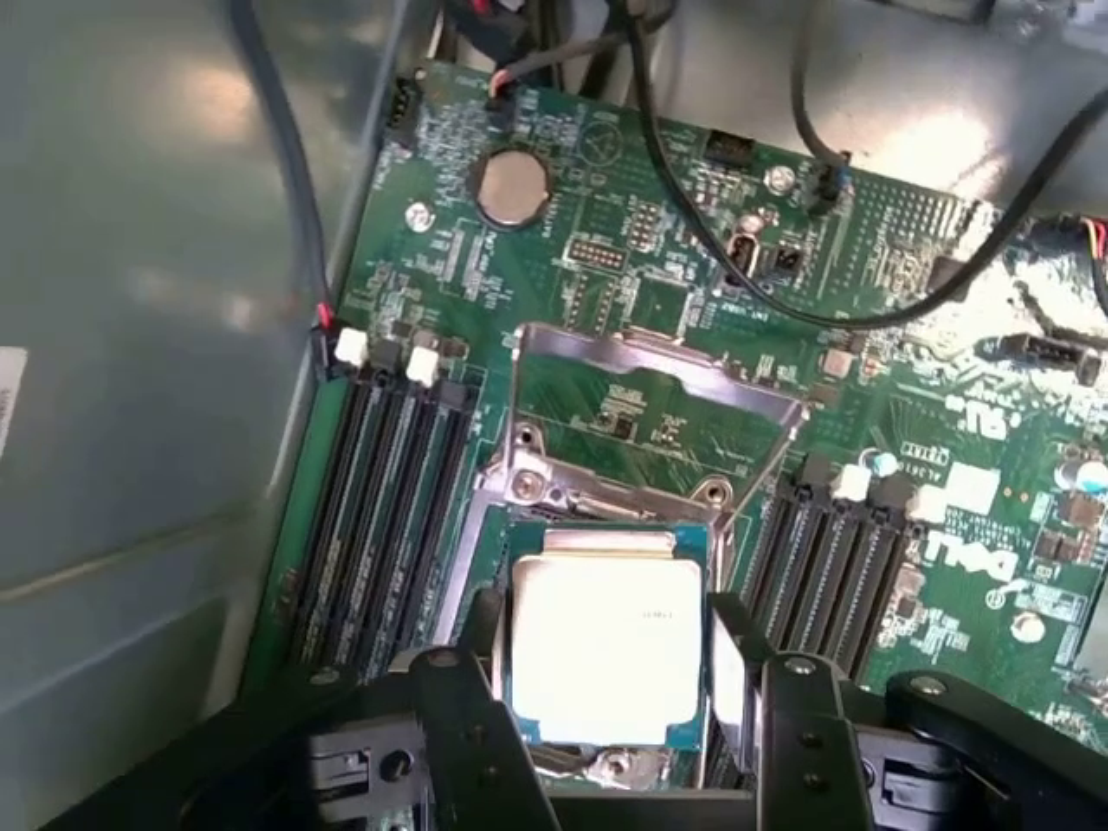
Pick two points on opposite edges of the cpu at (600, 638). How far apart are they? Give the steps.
Actual span ≈ 4.5 cm
Edge pixels: (598, 745), (604, 527)
Span in pixels = √((604 − 598)² + (745 − 527)²) = 218 px
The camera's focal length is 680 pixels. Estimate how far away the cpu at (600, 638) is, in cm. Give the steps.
Distance = focal length × actual span / span in pixels = 680 × 4.5 / 218 = 14.0 cm
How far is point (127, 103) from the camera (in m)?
0.107
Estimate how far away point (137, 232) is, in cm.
11.7
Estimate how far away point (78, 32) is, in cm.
9.6
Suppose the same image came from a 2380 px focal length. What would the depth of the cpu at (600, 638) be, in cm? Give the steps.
Distance = focal length × actual span / span in pixels = 2380 × 4.5 / 218 = 49.1 cm
